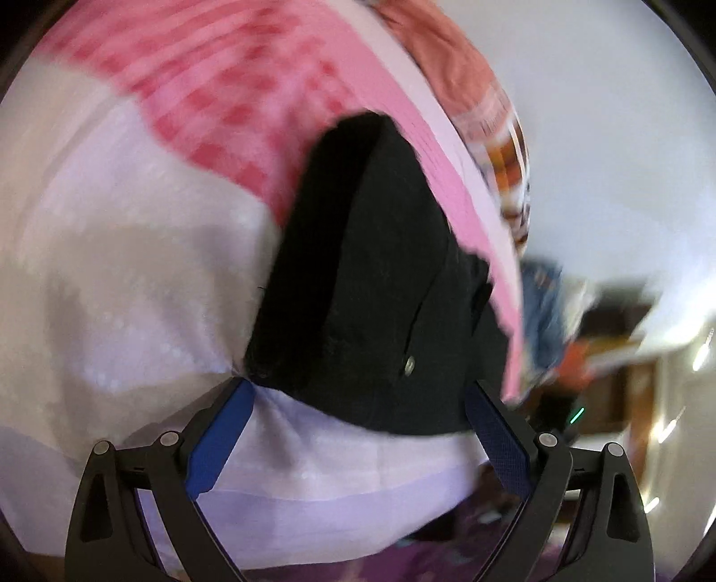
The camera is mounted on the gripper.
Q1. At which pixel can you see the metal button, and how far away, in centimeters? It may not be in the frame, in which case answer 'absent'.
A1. <408, 365>, 17.1 centimetres

